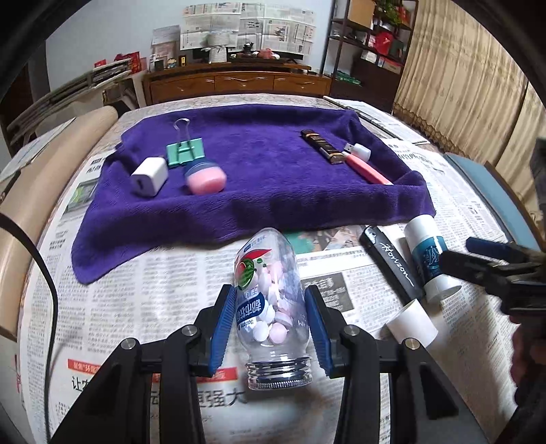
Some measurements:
How far are the green binder clip at [184, 150] and point [426, 239] from each other in inches? Reply in plain English.
Looks like 10.1 inches.
Give me the range from the camera to the wooden sideboard at [239, 82]. In inches, please. Reply in plain English.
I'd estimate 60.7 inches.
The pink-capped jar at [205, 178] closer than 3 inches to the lens?
No.
